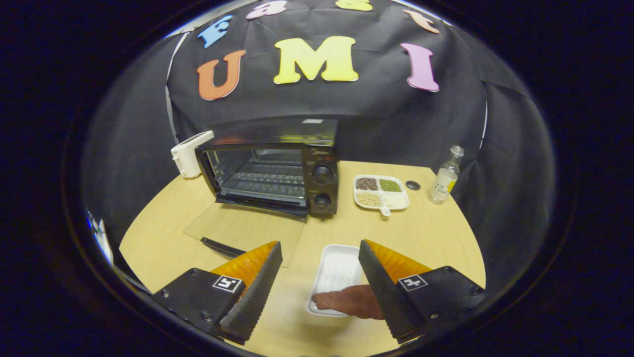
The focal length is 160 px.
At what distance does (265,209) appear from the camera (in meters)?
0.385

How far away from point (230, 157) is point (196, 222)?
0.849ft

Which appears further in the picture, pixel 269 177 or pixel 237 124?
pixel 237 124

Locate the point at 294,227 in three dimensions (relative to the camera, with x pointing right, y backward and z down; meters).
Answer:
(-0.065, -0.366, 0.128)

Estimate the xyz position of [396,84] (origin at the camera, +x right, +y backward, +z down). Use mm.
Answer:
(325, -501, -479)

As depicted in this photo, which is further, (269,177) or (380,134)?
(380,134)

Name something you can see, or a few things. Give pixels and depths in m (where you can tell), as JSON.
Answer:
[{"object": "divided dish", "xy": [380, 191], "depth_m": 0.450}, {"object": "small dark ring", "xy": [412, 185]}, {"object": "table", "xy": [435, 238], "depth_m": 0.300}, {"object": "oven", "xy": [269, 168], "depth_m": 0.517}, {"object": "white tray", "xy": [336, 273], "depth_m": 0.246}, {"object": "bottle", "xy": [446, 175], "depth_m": 0.350}]

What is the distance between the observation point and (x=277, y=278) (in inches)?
9.41

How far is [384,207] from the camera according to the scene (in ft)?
1.312

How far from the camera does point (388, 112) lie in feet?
1.939

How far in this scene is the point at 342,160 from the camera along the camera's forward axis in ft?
2.464

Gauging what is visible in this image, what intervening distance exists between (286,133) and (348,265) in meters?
0.343

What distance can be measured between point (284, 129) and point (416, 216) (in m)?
0.448

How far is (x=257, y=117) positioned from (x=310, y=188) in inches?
22.01

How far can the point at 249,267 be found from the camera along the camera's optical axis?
9.0cm

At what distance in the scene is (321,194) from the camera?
340mm

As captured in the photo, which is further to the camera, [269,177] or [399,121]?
[399,121]

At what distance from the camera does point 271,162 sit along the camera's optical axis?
21.76 inches
